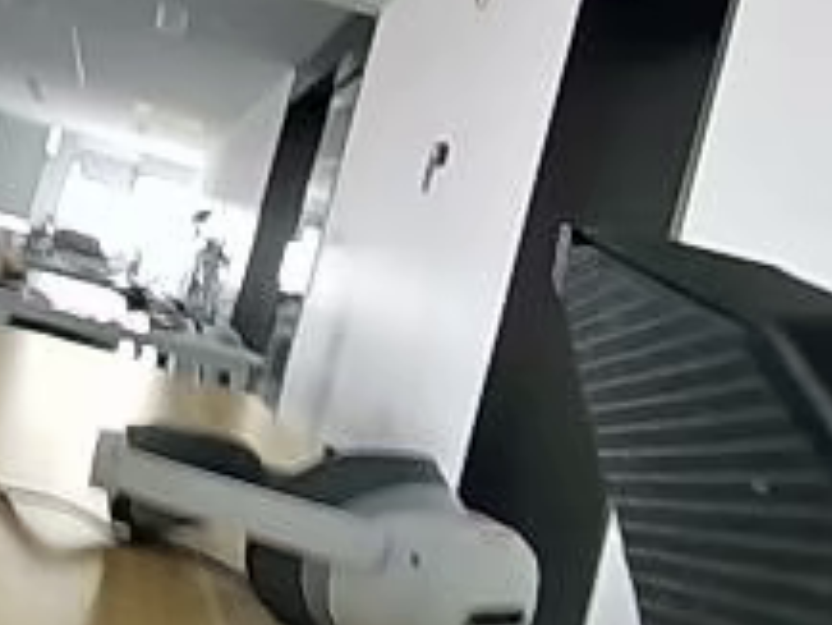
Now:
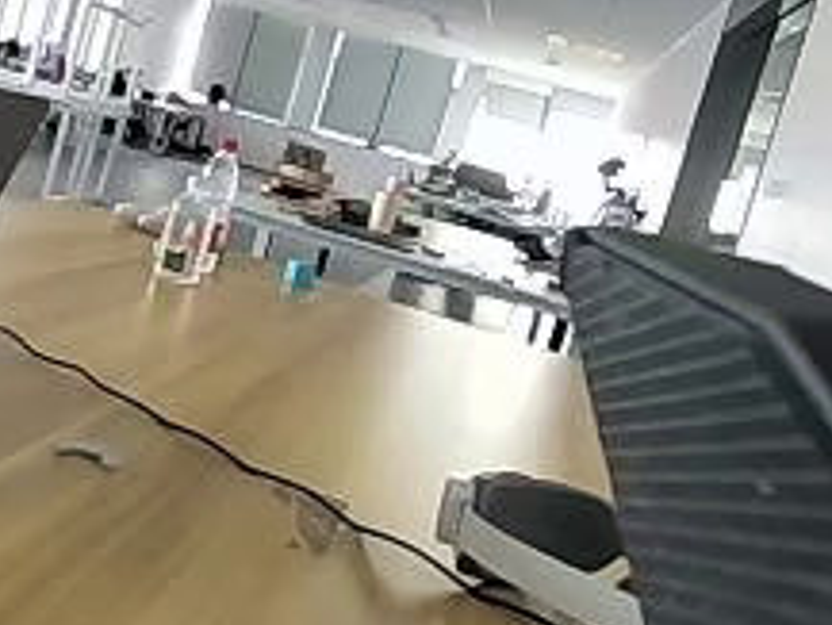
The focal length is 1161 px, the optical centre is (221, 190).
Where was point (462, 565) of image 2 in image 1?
[116, 509]
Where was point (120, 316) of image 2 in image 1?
out of view
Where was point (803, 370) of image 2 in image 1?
on the gripper
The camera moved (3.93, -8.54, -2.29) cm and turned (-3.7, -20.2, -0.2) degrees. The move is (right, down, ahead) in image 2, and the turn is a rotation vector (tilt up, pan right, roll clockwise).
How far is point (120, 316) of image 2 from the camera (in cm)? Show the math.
In image 1: out of view, so can't triangulate
Estimated depth: about 125.3 cm
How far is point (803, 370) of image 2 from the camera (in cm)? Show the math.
In image 1: it moves with the camera, so can't triangulate
Estimated depth: about 7.1 cm
